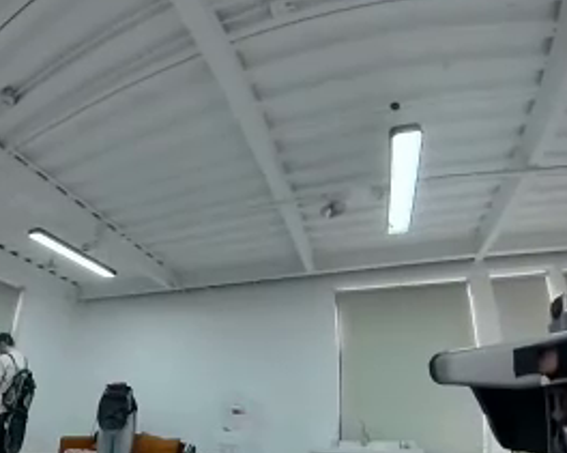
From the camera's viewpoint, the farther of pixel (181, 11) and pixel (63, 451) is pixel (63, 451).
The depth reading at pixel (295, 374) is 3.46 m.
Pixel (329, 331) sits 3.67 m from the camera.
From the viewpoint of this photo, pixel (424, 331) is 3.54 m away.
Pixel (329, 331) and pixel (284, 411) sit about 1.05 m from each other.
